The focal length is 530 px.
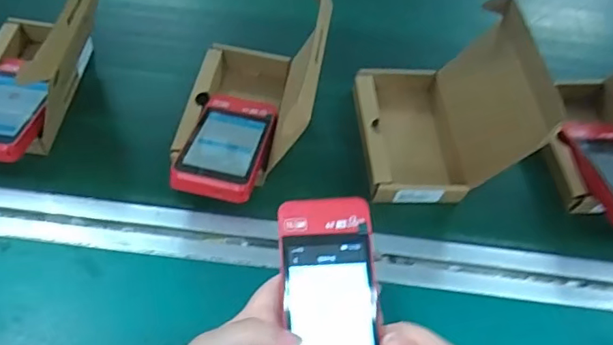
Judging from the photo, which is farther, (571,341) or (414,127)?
(414,127)

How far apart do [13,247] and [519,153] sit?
402 millimetres

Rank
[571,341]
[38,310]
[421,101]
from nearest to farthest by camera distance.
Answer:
[38,310] < [571,341] < [421,101]

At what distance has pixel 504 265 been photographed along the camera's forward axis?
0.449 metres

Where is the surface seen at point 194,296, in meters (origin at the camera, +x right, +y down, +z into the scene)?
(-0.084, 0.094, 0.400)

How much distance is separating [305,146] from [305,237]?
0.162 meters

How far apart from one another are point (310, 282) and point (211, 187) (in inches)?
4.11

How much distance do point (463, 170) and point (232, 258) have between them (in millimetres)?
212

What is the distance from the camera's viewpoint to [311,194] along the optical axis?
466 millimetres

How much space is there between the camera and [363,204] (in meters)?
0.363

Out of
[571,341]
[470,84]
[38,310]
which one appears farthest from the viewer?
[470,84]

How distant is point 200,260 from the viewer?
16.27 inches

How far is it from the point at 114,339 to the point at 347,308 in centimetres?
17.0

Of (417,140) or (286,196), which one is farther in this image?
(417,140)

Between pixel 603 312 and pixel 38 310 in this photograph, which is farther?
pixel 603 312

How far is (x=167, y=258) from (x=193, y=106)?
5.56 inches

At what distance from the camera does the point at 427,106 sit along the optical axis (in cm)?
53.8

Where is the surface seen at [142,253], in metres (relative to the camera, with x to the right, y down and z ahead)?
(-0.129, 0.063, 0.413)

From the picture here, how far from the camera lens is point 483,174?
0.450 meters

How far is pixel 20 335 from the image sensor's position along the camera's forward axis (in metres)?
0.368

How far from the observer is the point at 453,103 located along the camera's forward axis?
50.1cm

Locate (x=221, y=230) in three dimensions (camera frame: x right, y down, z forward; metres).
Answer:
(-0.071, 0.048, 0.438)

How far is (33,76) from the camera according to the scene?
372 mm
